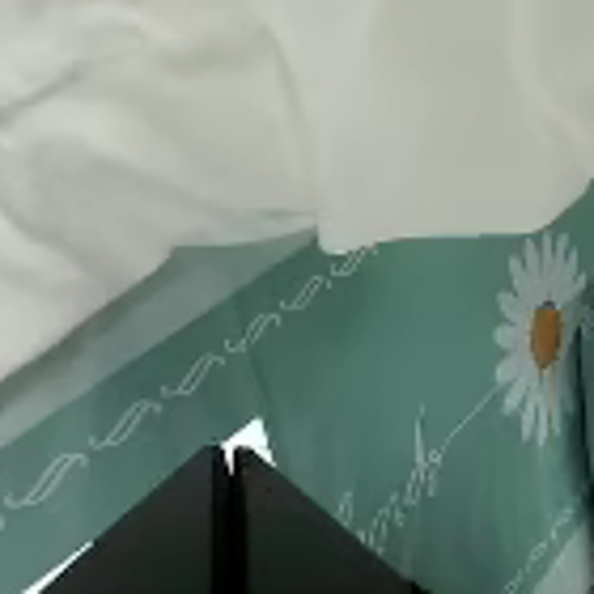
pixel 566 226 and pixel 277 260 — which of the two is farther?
pixel 566 226

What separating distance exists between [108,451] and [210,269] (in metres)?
0.080

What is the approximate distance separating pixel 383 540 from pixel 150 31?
0.259 meters

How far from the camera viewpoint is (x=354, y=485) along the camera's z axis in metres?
0.459

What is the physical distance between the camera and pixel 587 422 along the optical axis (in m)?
0.651

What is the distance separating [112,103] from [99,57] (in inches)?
0.62

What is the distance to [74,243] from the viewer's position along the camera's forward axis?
1.082 ft

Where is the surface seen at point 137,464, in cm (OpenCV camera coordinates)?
(-5.6, 5.9, 35.3)

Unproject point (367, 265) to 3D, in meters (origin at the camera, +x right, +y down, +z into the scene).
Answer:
(0.031, -0.014, 0.462)

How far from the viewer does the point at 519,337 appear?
0.583m

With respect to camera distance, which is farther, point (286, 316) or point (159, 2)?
point (286, 316)

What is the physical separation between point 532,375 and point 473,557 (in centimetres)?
11.5

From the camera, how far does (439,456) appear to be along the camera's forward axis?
517 mm

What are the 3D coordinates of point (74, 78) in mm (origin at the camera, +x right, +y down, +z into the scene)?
(-72, -71, 330)

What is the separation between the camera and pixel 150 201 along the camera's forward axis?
0.355 metres

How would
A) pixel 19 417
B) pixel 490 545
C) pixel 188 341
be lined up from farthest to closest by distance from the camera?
pixel 490 545 → pixel 188 341 → pixel 19 417

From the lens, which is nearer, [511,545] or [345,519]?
[345,519]

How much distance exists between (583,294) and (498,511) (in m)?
0.160

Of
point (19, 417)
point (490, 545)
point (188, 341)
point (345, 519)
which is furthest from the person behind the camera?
point (490, 545)

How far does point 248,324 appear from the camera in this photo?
0.398m

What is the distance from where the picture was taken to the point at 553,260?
2.017ft

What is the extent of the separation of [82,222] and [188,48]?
3.00 inches

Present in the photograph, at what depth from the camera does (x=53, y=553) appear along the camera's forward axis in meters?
0.324
